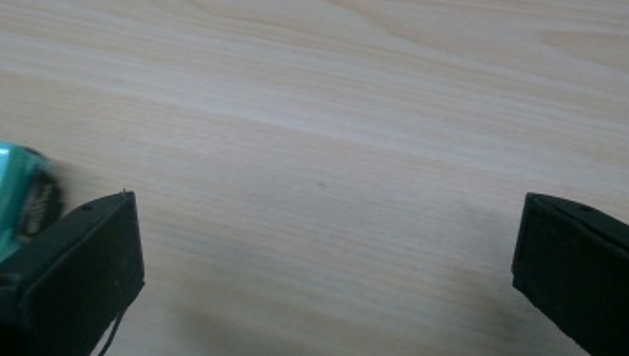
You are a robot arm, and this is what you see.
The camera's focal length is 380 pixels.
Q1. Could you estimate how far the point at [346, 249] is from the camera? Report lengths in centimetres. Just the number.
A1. 11.1

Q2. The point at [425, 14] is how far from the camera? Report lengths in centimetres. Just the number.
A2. 15.6

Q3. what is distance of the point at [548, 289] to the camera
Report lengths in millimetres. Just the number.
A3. 78

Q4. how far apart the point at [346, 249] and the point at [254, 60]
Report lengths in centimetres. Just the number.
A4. 8.2

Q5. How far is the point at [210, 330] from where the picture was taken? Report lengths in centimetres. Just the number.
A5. 10.1

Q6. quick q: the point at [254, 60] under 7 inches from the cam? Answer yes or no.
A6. yes

